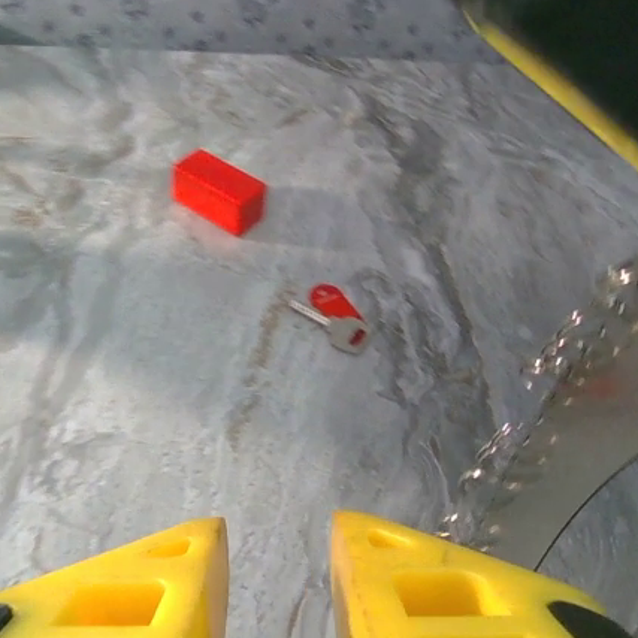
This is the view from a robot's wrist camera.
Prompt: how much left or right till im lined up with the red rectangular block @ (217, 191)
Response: Looks like 3.7 centimetres to the left.

